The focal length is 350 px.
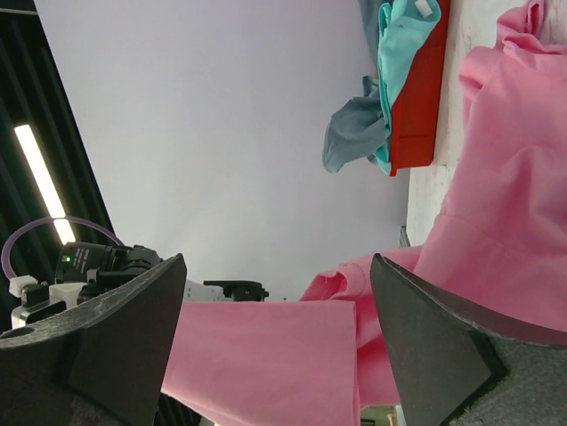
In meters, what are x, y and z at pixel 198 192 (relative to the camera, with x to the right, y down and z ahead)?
(-0.255, -0.060, 1.040)

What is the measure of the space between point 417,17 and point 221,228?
77.9cm

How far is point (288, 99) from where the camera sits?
88.4 centimetres

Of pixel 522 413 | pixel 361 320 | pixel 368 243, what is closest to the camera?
pixel 522 413

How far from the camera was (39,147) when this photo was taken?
215.4 centimetres

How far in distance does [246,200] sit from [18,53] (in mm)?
1966

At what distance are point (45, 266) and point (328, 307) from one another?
2.438 m

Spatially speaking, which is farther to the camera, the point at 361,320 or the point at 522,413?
the point at 361,320

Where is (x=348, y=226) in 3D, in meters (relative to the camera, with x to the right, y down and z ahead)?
(0.191, 0.041, 1.028)

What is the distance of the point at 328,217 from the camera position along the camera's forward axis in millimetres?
1023

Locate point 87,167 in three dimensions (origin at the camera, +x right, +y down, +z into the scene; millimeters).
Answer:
(-1452, -333, 2555)

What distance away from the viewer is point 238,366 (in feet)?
0.851

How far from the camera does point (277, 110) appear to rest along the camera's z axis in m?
0.901

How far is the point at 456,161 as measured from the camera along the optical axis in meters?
0.505

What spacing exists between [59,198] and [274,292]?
1.884 metres

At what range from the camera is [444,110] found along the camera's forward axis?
0.563 metres

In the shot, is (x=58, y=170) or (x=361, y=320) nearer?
(x=361, y=320)

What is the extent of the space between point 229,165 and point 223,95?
7.47 inches

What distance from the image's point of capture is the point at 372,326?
10.48 inches

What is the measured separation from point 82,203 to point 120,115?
1852 millimetres

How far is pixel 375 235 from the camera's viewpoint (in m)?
1.029

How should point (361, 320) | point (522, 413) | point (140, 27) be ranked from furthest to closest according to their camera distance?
point (140, 27) > point (361, 320) > point (522, 413)

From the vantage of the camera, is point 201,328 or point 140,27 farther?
point 140,27
